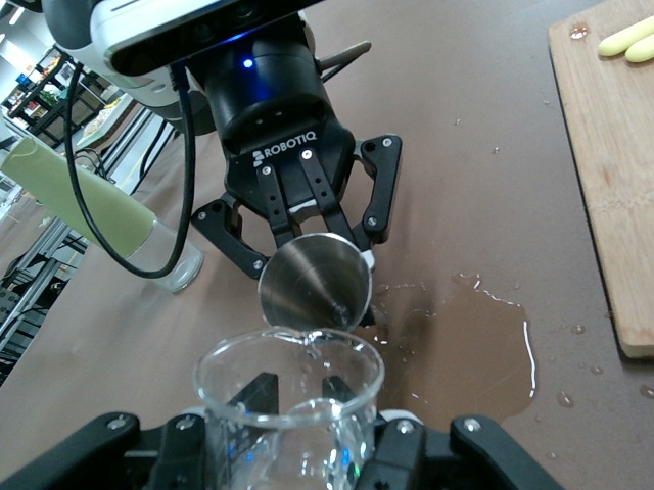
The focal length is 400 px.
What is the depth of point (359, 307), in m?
0.187
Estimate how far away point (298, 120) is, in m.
0.252
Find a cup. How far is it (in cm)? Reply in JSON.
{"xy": [287, 393], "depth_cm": 14.7}
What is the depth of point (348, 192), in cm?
43.7
